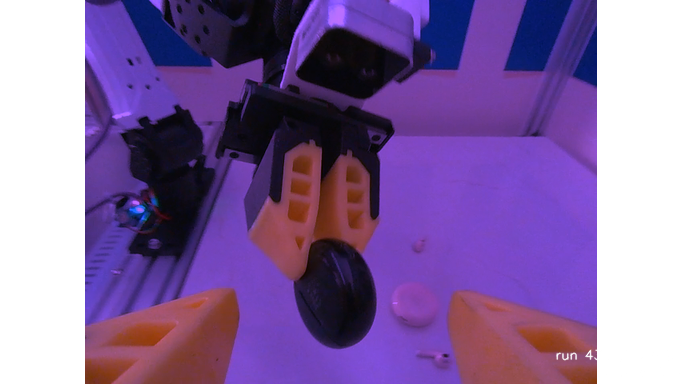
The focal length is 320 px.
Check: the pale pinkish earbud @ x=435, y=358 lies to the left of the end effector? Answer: no
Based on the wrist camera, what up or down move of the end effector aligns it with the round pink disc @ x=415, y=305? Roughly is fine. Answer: down by 19 cm
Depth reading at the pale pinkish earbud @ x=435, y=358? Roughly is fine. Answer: 30 cm
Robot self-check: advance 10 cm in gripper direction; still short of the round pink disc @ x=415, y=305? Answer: yes
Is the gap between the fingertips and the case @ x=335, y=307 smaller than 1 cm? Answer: no
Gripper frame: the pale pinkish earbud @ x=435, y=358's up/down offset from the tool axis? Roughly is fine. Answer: down by 21 cm
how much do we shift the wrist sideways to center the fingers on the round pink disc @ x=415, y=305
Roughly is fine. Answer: right by 8 cm
